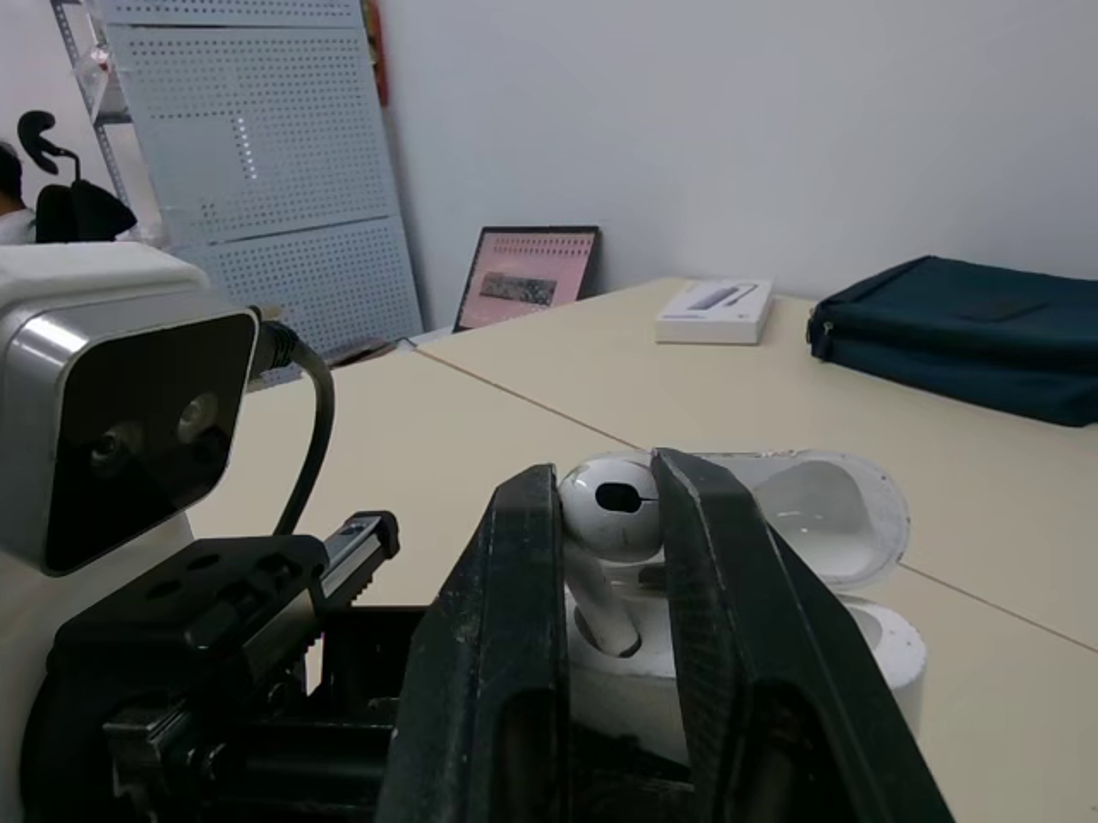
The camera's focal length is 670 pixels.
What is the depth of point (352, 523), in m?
0.171
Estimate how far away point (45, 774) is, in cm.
10.3
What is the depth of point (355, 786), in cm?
10.1
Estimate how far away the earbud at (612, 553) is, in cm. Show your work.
True span ≈ 2.8 cm
Opposite edges: (606, 458), (619, 656)
Span in pixels = √((619 - 606)² + (656 - 458)²) = 198 px
Distance from the camera = focal length × true span / span in pixels = 670 × 2.8 / 198 = 9.5 cm
